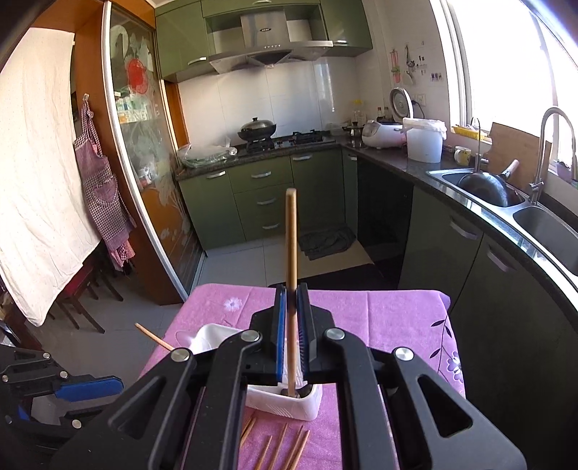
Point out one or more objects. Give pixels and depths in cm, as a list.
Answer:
- upright chopstick [290, 253]: 13.2 cm

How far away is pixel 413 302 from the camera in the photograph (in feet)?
1.29

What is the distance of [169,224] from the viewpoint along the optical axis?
137.7cm

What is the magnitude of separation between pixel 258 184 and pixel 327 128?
96.4cm

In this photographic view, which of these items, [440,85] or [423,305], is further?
[440,85]

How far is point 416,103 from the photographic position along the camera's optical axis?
46.29 inches

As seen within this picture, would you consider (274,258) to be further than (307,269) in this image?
Yes

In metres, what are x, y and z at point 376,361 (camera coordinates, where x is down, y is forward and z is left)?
(0.046, 0.070, -0.034)

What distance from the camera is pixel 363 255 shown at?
1.67 meters

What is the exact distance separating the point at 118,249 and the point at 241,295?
106.3 cm

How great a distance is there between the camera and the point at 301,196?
5.721ft

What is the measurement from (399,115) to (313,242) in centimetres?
122.5

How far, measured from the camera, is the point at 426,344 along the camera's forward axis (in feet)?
1.01

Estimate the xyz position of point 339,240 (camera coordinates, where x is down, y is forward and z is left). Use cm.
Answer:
(1.2, 183.8, -43.8)

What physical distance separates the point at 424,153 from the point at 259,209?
4.135 feet

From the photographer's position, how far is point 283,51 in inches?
50.33

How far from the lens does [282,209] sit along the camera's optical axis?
1787 millimetres

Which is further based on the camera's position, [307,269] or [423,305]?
[307,269]
